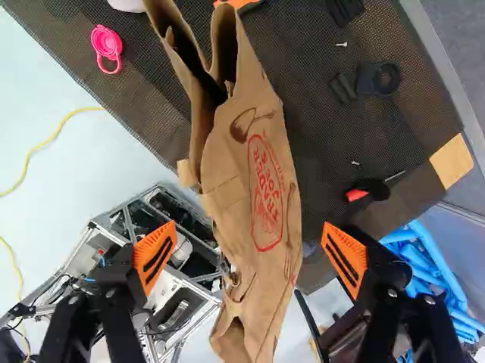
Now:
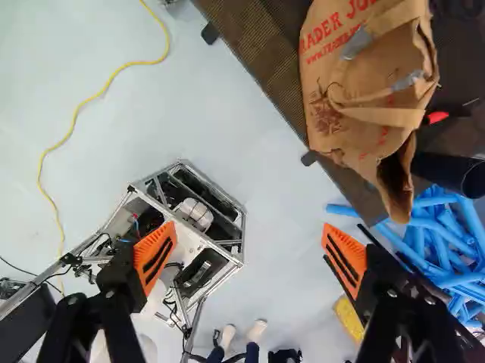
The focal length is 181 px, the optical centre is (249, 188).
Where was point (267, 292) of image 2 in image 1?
hidden
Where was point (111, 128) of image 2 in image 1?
[63, 173]
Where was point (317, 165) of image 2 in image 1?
hidden
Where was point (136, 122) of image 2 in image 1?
[88, 167]
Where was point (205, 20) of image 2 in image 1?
hidden
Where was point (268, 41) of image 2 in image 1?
[172, 129]
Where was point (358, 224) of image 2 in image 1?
hidden
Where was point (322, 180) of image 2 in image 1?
hidden
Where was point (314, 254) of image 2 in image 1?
hidden
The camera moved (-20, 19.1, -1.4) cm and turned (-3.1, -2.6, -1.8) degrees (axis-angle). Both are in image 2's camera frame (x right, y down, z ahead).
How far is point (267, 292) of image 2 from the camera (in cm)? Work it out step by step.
Match in image 1: hidden, so can't triangulate
Depth ≈ 154.8 cm
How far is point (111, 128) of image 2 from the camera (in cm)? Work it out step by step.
Match in image 1: (63, 173)
Lens distortion: too large to triangulate
Depth ≈ 112.3 cm
